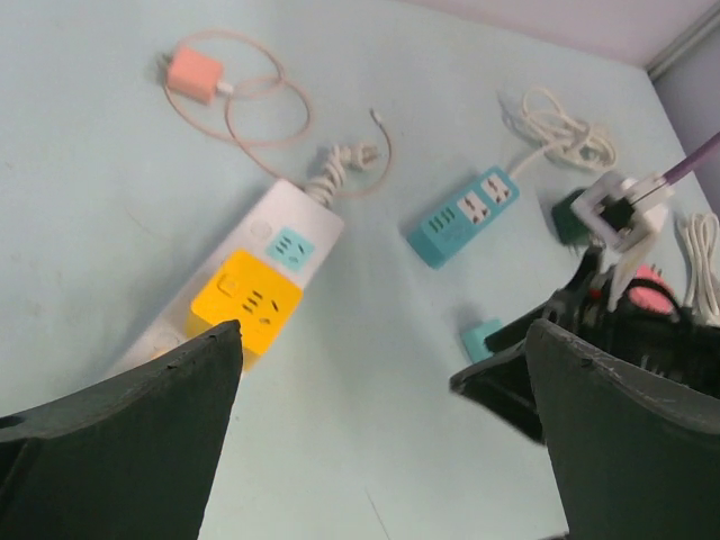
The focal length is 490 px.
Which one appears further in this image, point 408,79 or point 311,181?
point 408,79

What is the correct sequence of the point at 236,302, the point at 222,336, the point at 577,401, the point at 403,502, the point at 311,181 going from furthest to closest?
the point at 311,181 → the point at 403,502 → the point at 236,302 → the point at 222,336 → the point at 577,401

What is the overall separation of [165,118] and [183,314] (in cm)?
21.1

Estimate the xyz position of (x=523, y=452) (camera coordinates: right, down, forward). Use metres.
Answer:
(0.162, 0.181, 0.468)

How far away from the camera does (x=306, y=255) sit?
43.7 centimetres

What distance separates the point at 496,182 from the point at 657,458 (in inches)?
20.56

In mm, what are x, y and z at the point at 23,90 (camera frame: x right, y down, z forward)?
(-294, -157, 438)

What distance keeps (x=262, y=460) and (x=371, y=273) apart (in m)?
0.201

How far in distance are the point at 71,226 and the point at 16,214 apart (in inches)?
1.52

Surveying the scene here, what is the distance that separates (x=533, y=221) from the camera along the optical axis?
1.995 feet

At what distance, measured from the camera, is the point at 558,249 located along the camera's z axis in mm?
604

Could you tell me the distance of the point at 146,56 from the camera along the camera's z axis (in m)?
0.498

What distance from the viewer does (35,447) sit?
0.065m

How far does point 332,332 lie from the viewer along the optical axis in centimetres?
44.9

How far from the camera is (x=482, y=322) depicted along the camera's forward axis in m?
0.515

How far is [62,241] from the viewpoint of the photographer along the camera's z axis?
39.9 centimetres

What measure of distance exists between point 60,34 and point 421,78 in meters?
0.404

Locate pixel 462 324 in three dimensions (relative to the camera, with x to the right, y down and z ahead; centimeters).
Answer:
(10.9, 5.8, 50.4)

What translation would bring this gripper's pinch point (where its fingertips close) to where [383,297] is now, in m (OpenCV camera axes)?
(0.016, 0.008, 0.333)

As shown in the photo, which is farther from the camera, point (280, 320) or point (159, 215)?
point (159, 215)

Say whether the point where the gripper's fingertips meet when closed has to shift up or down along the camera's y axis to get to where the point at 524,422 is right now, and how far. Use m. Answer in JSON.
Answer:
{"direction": "down", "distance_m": 0.082}

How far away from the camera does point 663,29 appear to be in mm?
821

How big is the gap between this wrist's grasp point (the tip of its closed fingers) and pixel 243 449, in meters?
0.280

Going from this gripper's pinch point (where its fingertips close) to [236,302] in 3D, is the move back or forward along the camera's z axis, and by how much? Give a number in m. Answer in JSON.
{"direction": "forward", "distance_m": 0.188}

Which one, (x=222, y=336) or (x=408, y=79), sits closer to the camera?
(x=222, y=336)

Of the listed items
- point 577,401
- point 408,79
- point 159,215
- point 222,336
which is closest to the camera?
point 577,401

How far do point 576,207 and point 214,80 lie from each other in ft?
1.228
